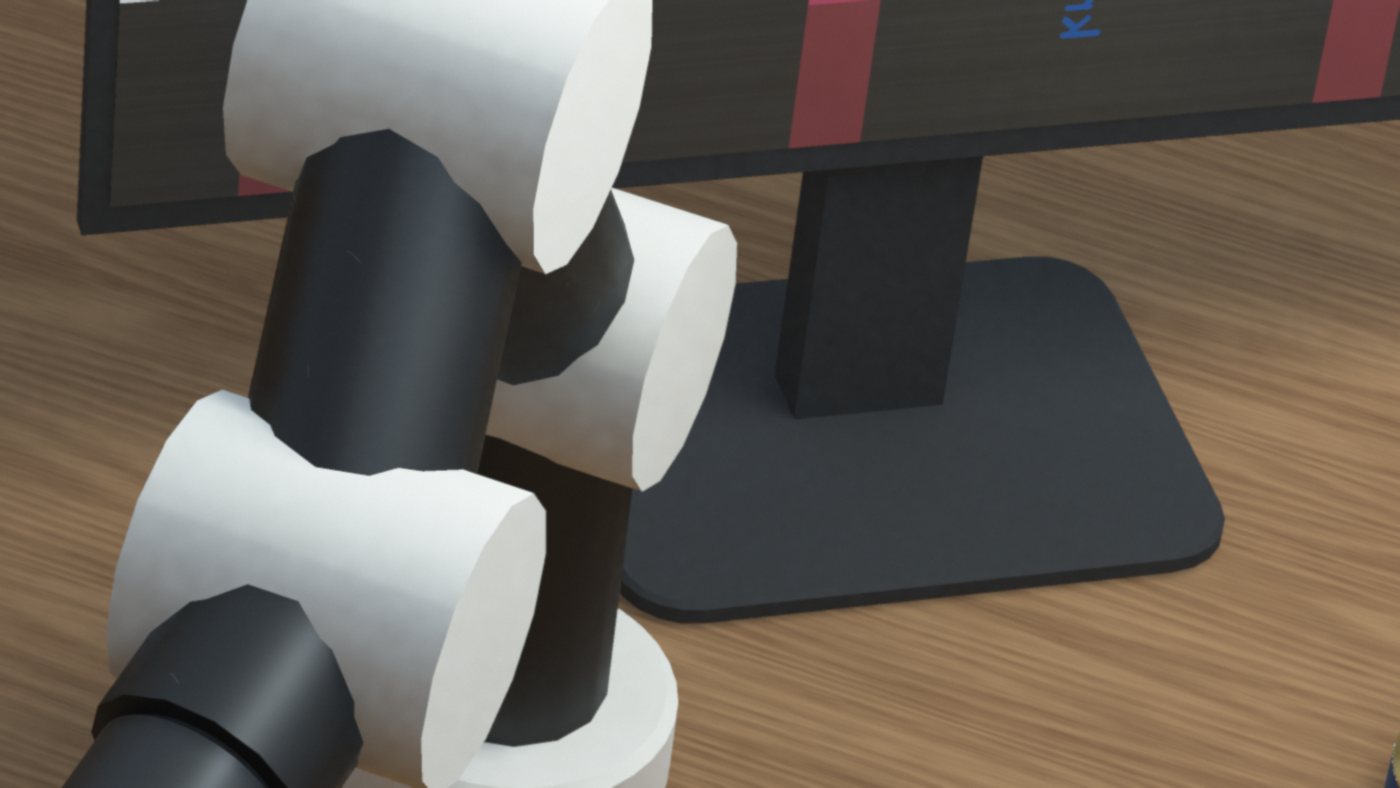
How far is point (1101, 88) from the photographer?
6.658ft

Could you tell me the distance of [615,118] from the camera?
5.488 feet

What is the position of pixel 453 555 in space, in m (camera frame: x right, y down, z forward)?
(-0.065, 0.043, 1.586)

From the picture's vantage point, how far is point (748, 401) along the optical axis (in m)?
2.11

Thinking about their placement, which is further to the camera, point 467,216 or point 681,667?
point 681,667

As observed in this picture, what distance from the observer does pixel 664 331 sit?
1.80m

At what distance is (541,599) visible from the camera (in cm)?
188.2

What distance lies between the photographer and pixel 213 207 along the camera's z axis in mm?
1959

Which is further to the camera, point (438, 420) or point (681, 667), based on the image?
point (681, 667)

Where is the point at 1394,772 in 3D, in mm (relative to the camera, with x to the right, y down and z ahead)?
(227, 124, 1960)

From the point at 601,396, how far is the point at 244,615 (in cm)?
24.5

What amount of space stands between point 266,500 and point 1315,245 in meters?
0.72

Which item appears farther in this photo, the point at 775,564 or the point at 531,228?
the point at 775,564

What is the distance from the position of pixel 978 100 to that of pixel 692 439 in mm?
165

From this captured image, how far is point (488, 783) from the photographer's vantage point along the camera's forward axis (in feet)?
6.25

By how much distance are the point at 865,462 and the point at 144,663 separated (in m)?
0.55

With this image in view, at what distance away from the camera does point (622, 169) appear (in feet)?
6.55
